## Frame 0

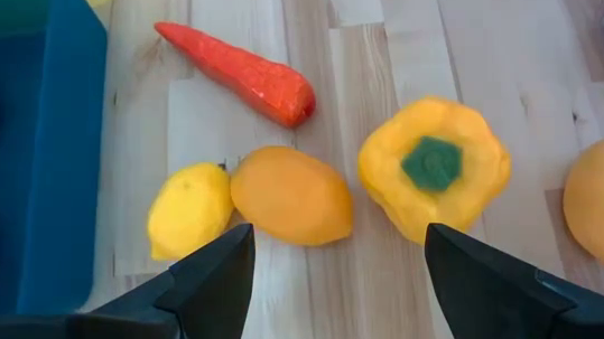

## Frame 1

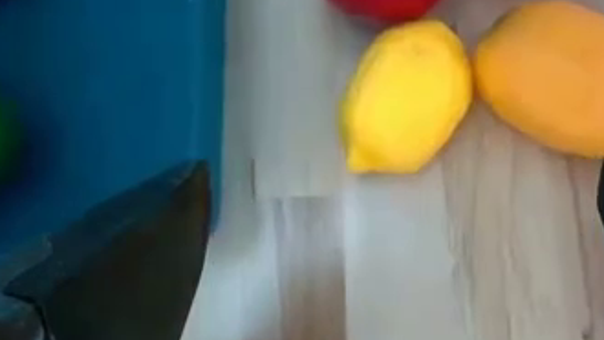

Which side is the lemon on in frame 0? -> left
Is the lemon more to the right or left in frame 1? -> right
